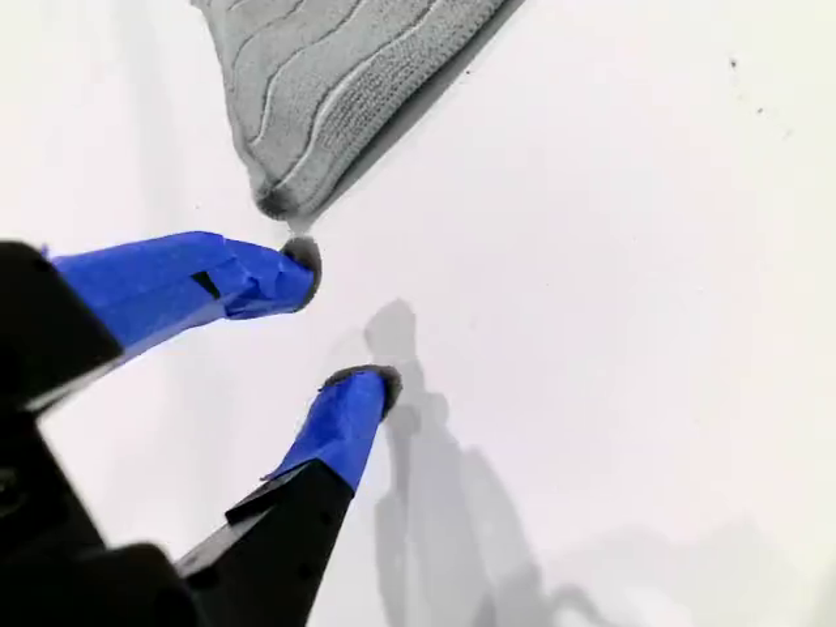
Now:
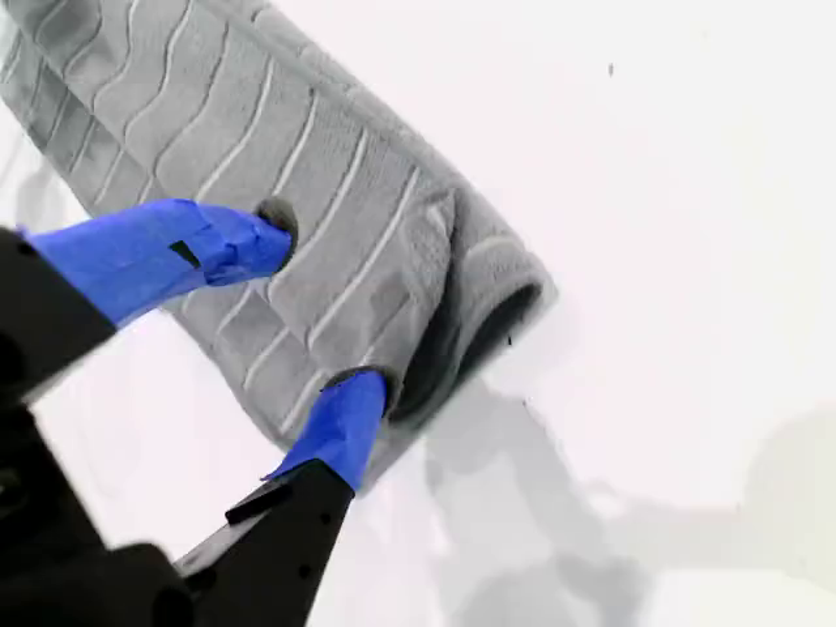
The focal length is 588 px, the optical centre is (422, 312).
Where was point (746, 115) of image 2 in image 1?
out of view
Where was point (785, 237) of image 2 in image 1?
out of view
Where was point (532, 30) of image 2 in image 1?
out of view
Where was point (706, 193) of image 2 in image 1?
out of view
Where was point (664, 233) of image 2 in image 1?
out of view
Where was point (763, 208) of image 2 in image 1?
out of view
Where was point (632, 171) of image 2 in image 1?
out of view
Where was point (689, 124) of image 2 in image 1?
out of view
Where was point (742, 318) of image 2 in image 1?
out of view
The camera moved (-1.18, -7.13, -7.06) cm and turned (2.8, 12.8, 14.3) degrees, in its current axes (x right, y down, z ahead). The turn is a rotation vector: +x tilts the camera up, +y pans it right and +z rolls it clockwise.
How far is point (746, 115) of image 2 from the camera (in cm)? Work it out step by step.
Same point in image 1: out of view, so can't triangulate
Estimated depth ~ 15.0 cm
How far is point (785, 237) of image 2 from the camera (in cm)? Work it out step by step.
Same point in image 1: out of view, so can't triangulate
Estimated depth ~ 14.6 cm
